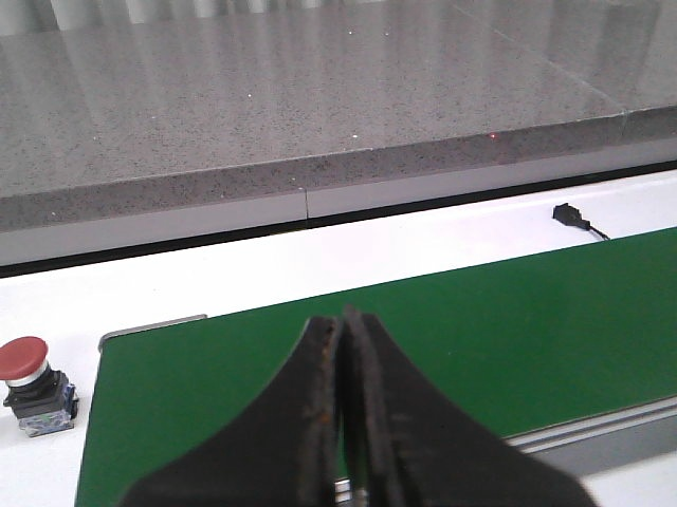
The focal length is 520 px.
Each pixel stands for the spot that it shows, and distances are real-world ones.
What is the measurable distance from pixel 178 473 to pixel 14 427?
0.449 meters

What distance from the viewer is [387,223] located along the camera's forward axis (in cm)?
60.9

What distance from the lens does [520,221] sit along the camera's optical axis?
1.964 feet

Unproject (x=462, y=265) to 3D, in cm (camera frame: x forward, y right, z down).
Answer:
(54.2, 12.9, 3.7)

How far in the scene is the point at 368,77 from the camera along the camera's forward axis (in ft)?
2.369

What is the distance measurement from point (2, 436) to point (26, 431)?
0.026 metres

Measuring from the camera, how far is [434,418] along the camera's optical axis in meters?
0.074

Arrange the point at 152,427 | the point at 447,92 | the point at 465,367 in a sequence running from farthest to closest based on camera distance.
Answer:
the point at 447,92
the point at 465,367
the point at 152,427

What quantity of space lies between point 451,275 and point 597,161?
34.7 centimetres

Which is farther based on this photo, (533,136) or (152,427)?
(533,136)

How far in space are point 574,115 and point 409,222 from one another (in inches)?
8.72

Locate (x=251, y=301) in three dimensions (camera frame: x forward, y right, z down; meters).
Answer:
(0.514, -0.087, 0.071)

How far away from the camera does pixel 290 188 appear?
570 mm

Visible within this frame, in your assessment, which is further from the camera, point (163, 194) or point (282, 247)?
point (282, 247)

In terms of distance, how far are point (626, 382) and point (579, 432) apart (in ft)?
0.159

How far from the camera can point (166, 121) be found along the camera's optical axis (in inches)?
24.98

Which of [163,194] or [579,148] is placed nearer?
[163,194]

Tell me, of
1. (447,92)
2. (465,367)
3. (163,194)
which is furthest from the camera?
(447,92)

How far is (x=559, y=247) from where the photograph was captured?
1.827ft

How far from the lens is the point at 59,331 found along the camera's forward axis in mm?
495

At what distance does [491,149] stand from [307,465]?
1.860 feet

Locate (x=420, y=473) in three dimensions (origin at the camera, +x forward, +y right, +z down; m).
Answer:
(0.060, 0.009, 0.028)

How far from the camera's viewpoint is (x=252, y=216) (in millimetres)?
593
